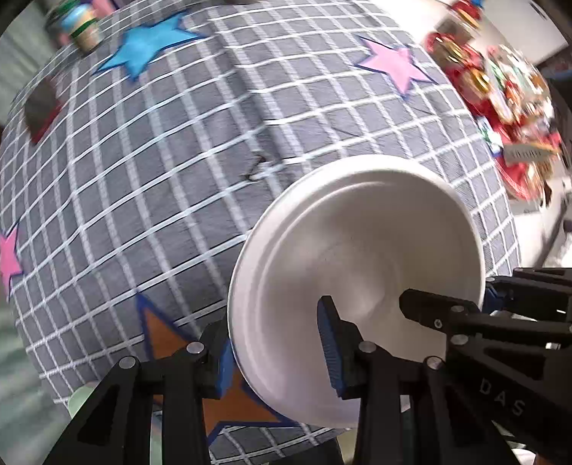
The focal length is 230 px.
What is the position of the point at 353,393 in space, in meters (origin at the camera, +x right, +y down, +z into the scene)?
(0.024, 0.056, 0.065)

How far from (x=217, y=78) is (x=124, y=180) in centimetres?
20.3

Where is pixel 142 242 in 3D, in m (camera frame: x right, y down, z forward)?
(-0.187, 0.012, 0.264)

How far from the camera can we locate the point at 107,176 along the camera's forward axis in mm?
260

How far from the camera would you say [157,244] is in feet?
0.87

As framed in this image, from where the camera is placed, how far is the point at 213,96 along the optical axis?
0.941 feet

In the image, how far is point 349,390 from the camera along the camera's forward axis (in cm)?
6.5

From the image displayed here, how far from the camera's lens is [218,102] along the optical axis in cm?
28.7

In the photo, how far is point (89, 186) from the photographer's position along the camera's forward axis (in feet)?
0.85

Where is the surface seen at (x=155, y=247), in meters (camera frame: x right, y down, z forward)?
(-0.166, 0.018, 0.265)

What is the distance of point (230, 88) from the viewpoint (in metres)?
0.29

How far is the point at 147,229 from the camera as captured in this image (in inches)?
10.43

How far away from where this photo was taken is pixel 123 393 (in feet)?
0.16
